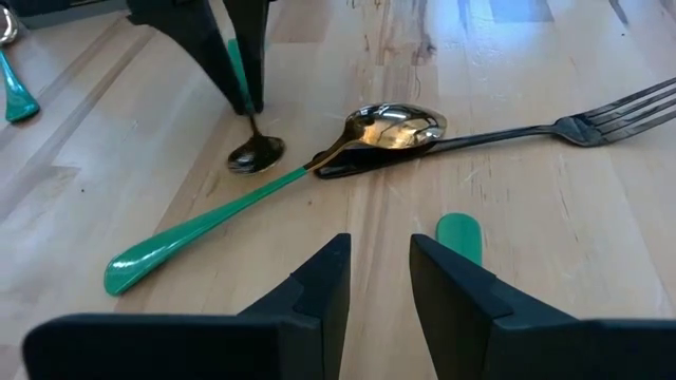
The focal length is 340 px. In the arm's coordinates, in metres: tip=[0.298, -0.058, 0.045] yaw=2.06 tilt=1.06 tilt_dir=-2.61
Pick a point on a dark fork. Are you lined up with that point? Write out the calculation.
Dark fork: pixel (592, 114)
Going straight down, the gripper lands at: (373, 309)
Error right in the image ≈ 0.131 m
Error up in the image ≈ 0.105 m
Image right, in the arm's axes = (cos(yaw), sin(yaw)) = (cos(2.06), sin(2.06)) = (-0.470, 0.883)
Image up, in the arm's axes = (-sin(yaw), cos(yaw)) = (-0.883, -0.470)
Move = error right · image right + error up · image up = 0.131 · (-0.470, 0.883) + 0.105 · (-0.883, -0.470) = (-0.154, 0.066) m
New position = tip + move = (0.298, -0.058) + (-0.154, 0.066) = (0.144, 0.008) m
Length of the move = √((-0.154)² + 0.066²) = 0.168 m
Lined up (within 0.02 m)? 0.168 ≥ 0.02, so no
